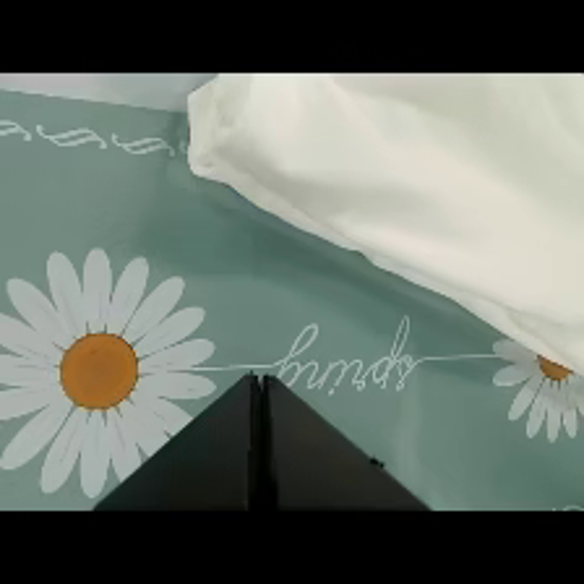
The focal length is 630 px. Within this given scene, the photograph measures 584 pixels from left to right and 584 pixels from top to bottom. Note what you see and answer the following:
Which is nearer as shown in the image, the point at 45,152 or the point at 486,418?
the point at 45,152

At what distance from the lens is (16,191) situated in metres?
0.294

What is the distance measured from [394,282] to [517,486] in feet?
0.571

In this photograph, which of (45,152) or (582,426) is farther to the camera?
(582,426)

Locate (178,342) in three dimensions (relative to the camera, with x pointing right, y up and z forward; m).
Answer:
(-0.049, -0.021, 0.327)

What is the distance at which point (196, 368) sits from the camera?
33.2 cm

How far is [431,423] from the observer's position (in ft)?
1.308

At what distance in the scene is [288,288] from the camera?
0.354m

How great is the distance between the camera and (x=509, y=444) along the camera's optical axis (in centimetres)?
42.7

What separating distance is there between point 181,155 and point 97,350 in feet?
0.359

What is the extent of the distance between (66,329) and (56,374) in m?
0.022

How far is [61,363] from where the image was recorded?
303 mm

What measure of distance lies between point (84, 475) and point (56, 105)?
18.1cm

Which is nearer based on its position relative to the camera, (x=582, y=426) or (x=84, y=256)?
(x=84, y=256)

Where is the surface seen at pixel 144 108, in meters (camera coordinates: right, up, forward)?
(-0.065, 0.099, 0.319)

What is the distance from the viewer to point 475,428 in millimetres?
414

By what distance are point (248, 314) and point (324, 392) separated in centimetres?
6.7

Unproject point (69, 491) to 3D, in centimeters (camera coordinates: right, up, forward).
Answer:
(-9.9, -9.3, 30.6)

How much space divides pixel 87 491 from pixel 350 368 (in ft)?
0.528

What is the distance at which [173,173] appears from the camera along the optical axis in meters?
0.326

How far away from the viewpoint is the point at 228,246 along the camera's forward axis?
1.112 ft
